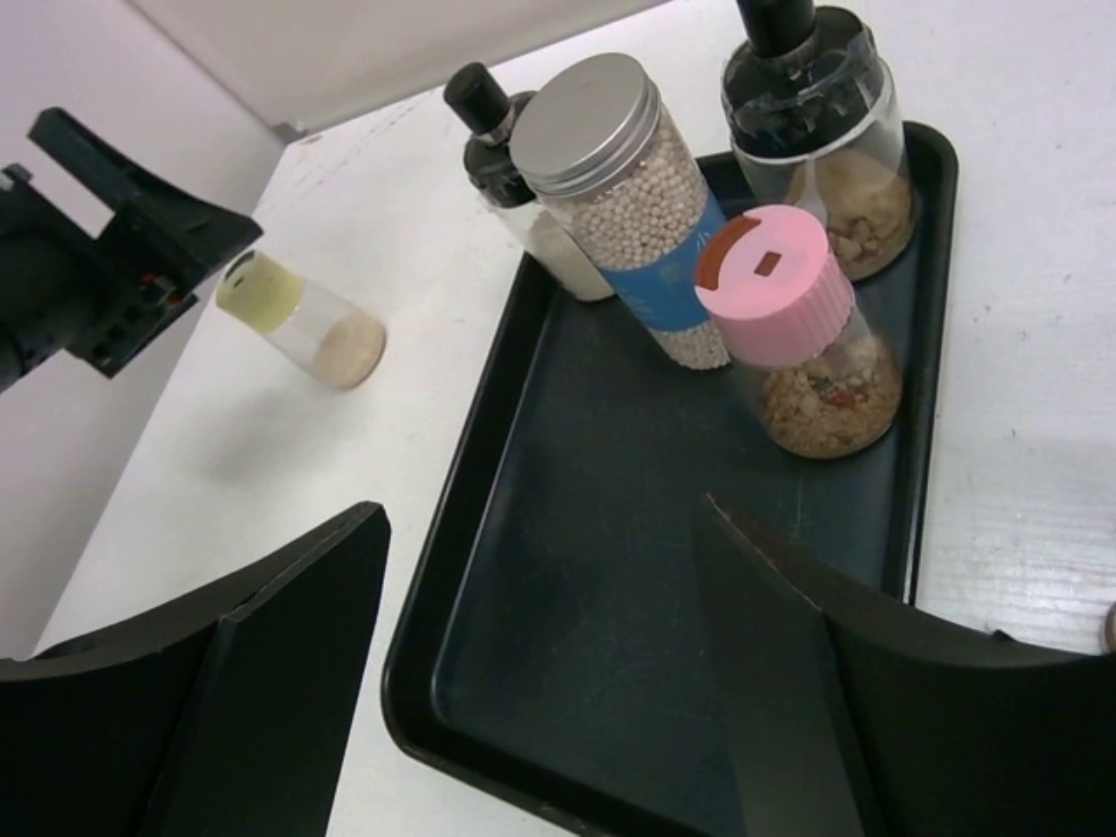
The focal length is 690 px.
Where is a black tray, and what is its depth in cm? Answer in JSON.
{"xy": [548, 679], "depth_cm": 32.8}
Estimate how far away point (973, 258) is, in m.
0.303
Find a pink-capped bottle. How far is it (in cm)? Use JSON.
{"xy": [820, 370], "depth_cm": 24.9}
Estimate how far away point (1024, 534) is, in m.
0.250
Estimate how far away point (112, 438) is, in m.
0.725
